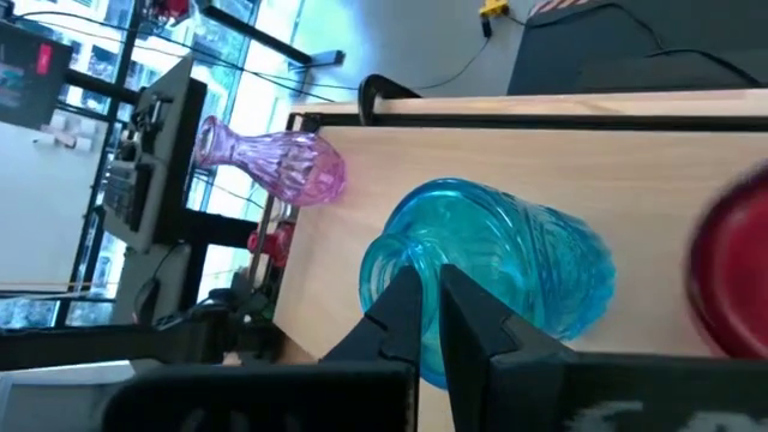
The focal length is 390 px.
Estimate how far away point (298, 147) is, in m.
0.297
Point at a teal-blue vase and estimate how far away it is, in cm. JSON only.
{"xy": [523, 247], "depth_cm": 11.9}
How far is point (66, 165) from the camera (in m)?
2.471
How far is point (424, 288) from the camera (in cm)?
9.2
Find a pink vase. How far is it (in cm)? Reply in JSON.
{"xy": [292, 162], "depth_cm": 29.4}
